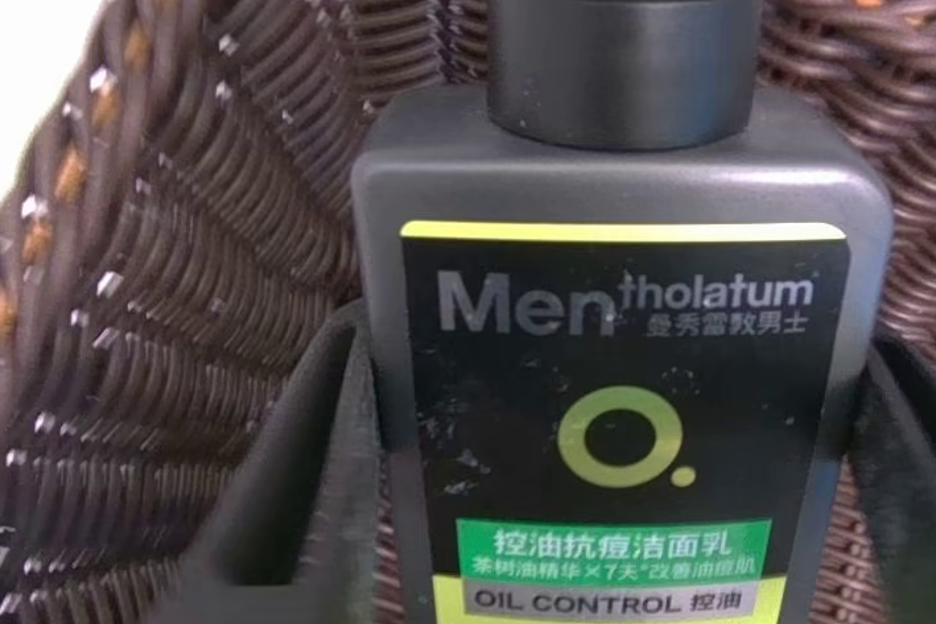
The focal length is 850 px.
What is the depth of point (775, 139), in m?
0.109
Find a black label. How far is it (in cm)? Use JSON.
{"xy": [621, 363], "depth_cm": 11.2}
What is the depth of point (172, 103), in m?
0.140
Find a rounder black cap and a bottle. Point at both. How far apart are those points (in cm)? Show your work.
Rounder black cap: at (627, 46), depth ≈ 10.0 cm
Bottle: at (621, 428), depth ≈ 11.6 cm
Difference in the image plane ≈ 4.6 cm
Depth difference = 11.6 − 10.0 = 1.6 cm
Total distance = √(difference in the image plane² + depth difference²) = √(4.6² + 1.6²) = 4.9 cm
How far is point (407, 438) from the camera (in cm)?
11.9
